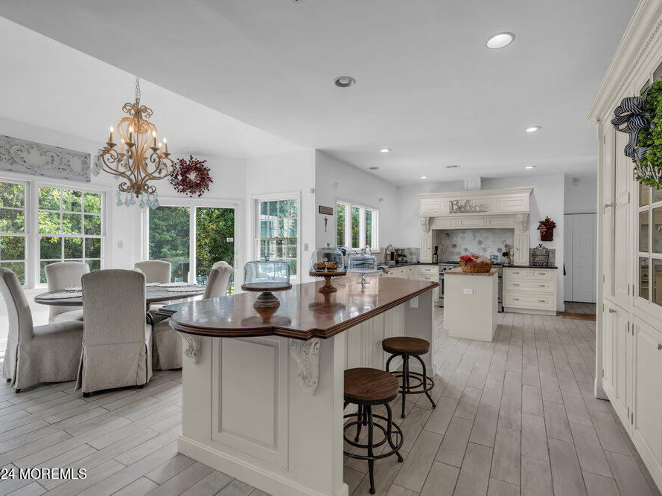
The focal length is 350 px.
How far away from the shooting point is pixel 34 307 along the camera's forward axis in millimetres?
4399

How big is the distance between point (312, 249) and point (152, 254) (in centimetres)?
258

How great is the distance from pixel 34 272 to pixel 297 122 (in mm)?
3756

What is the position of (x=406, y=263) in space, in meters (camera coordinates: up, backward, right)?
(-0.34, -7.43, 1.63)

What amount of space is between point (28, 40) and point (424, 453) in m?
3.99

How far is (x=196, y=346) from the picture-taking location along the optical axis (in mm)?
1965

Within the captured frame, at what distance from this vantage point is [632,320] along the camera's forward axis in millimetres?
1996

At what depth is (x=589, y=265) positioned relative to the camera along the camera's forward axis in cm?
714

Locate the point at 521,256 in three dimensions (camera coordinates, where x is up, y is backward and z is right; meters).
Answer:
(-0.17, -6.47, 3.63)

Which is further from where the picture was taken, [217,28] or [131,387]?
[131,387]

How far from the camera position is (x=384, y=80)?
2920 mm

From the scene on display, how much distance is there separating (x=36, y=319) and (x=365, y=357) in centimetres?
429

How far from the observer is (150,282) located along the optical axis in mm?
4651

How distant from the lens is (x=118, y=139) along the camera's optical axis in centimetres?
503

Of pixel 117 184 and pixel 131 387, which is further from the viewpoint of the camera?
pixel 117 184

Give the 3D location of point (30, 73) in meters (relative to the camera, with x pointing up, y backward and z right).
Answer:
(1.54, -3.17, -2.65)

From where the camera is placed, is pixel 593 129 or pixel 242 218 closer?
pixel 593 129

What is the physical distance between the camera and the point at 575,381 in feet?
10.2

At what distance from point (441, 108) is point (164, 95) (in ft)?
9.38

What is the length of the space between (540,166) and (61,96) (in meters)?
6.85

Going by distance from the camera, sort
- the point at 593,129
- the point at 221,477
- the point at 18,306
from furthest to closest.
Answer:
the point at 593,129 > the point at 18,306 > the point at 221,477

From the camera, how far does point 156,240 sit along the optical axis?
5.62m

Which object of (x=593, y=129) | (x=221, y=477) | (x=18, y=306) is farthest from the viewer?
(x=593, y=129)
